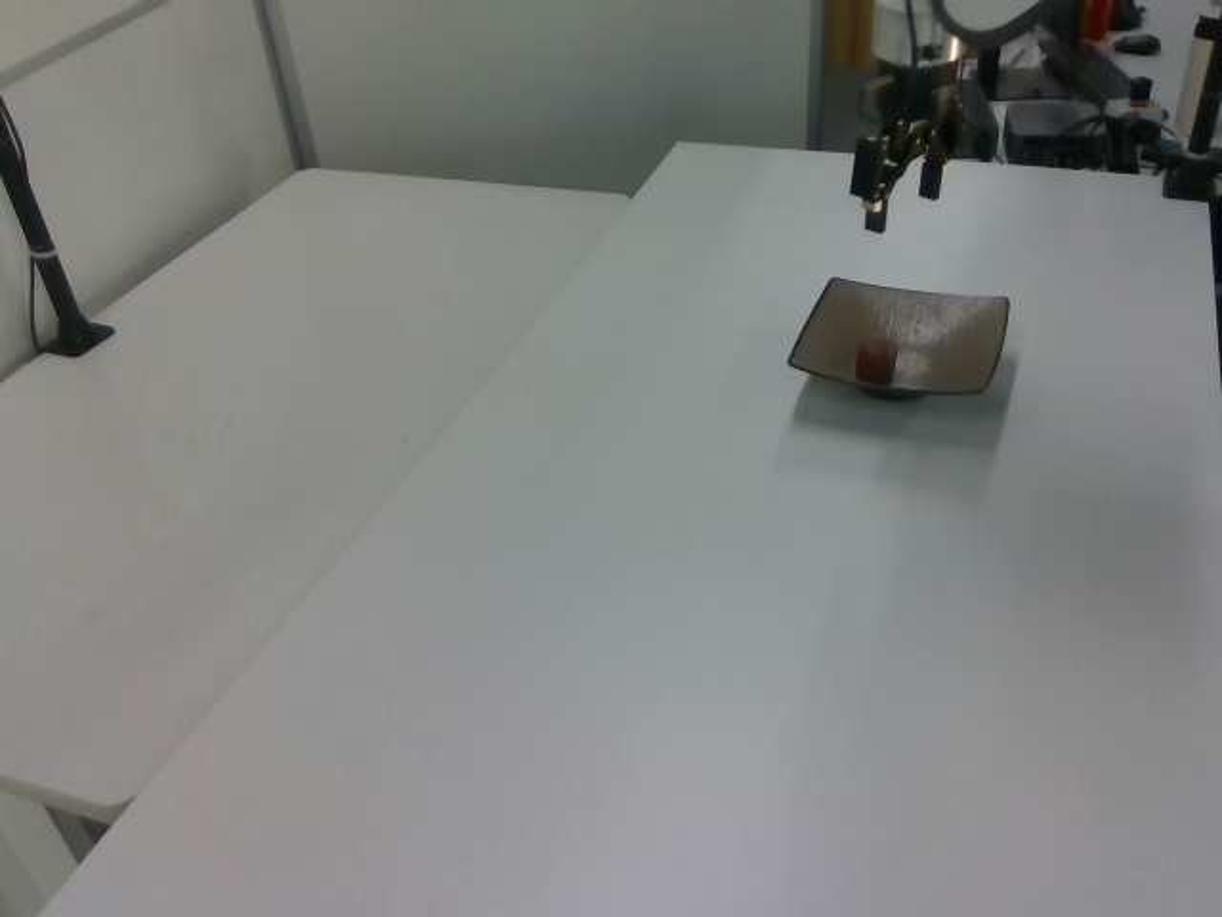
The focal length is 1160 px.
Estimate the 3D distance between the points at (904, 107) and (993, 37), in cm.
16.6
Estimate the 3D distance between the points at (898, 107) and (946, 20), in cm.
15.9
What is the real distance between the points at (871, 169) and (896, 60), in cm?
10.1
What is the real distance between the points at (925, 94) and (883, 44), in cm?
6.1
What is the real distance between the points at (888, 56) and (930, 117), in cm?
7.3
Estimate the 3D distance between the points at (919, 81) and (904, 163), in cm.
8.3
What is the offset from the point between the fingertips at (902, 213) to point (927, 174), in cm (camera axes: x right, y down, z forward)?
2.8, -4.1, 0.8
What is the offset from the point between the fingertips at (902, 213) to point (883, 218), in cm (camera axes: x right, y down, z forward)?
-2.9, 1.4, -4.1
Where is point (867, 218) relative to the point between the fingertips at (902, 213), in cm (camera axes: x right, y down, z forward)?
-4.3, 1.3, -3.5
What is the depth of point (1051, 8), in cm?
90.9
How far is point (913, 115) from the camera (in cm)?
110.4
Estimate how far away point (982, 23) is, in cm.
92.9
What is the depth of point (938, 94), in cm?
109.3
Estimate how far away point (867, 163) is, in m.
1.127
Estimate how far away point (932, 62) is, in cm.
106.4
